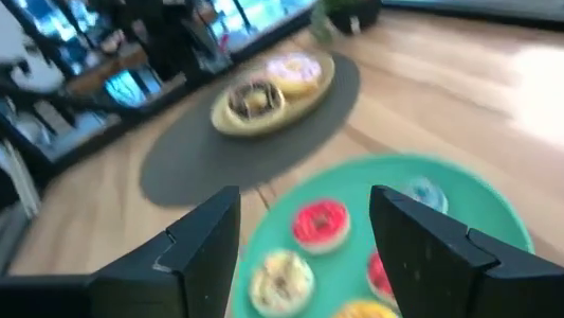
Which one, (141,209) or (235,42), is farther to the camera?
(235,42)

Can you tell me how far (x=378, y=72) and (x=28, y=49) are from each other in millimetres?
2075

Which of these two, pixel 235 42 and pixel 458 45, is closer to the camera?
pixel 458 45

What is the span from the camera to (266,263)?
266 mm

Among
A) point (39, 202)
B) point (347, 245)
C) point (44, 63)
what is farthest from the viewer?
point (44, 63)

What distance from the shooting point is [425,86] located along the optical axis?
1.296 feet

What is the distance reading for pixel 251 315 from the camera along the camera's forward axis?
254mm

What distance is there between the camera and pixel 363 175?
1.012 feet

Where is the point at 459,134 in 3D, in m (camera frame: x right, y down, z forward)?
(0.165, -0.023, 0.318)

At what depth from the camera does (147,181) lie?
504mm

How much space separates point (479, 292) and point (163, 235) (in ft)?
0.202

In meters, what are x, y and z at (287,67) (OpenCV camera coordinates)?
(0.007, -0.131, 0.489)

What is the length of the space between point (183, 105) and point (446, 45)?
474 millimetres

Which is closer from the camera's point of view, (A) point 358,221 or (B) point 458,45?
(A) point 358,221

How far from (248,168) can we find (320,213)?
15.2 centimetres

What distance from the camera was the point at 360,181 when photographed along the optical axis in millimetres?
309

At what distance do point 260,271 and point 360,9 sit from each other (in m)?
0.464

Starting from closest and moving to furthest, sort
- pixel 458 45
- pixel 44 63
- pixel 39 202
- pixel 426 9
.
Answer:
pixel 458 45 → pixel 426 9 → pixel 39 202 → pixel 44 63

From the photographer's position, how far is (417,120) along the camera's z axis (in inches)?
14.06

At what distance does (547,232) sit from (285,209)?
19.3 centimetres

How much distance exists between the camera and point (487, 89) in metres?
0.346

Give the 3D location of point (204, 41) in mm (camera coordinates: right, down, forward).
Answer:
(-156, -237, 686)

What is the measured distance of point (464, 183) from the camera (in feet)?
0.802
